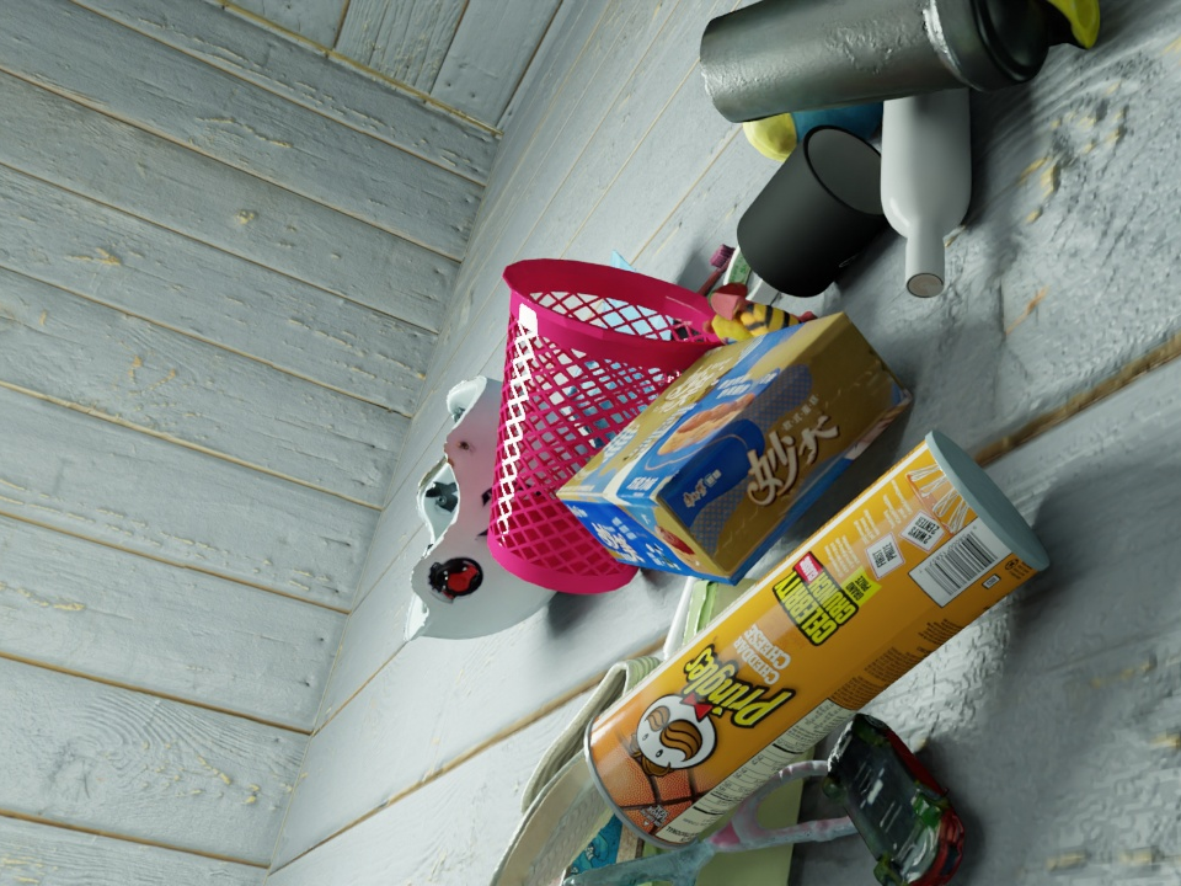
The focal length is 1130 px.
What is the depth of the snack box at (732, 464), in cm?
69.8
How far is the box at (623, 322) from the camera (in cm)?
107.1
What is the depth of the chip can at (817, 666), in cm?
50.9
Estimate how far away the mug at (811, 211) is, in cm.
77.2
